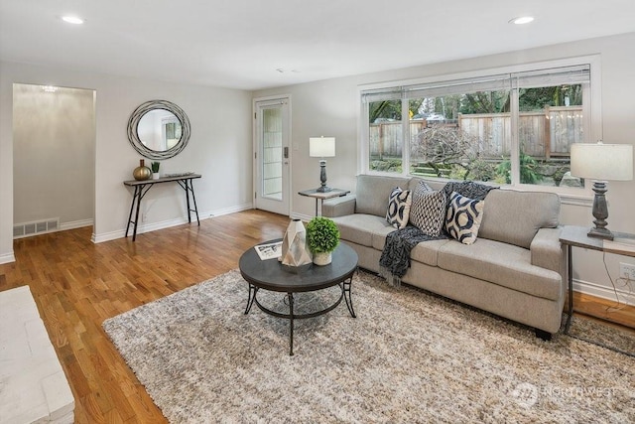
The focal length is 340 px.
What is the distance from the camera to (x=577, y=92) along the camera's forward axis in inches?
117

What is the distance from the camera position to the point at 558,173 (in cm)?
316

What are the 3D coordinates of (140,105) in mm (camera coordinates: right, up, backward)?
(-2505, 1501, -4762)

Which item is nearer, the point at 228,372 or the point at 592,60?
the point at 228,372

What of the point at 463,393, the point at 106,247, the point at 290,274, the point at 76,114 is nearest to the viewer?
the point at 463,393

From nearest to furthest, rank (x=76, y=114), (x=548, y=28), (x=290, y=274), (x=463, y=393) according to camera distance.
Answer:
(x=463, y=393)
(x=290, y=274)
(x=548, y=28)
(x=76, y=114)

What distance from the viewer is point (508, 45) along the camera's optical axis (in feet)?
10.2

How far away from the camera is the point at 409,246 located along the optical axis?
2.90 meters

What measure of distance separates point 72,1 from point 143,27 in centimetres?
53

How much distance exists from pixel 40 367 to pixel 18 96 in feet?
16.3

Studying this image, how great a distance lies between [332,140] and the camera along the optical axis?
4395 millimetres

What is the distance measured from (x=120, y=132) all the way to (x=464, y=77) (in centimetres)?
441

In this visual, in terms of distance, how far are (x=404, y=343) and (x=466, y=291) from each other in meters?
0.73

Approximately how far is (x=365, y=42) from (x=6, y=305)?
3.19 meters

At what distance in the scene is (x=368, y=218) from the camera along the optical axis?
3.68 metres

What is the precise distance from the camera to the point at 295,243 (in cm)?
234

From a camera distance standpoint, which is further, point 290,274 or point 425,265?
point 425,265

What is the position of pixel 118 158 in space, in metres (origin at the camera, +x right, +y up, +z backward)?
(-2.75, 0.74, -4.65)

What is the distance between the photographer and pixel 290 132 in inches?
220

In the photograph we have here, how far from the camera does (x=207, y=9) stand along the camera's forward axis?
2.29 m

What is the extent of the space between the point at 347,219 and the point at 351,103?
6.17 ft

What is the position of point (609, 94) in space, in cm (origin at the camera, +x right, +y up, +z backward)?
(240, 96, -277)

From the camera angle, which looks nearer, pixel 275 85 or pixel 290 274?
pixel 290 274
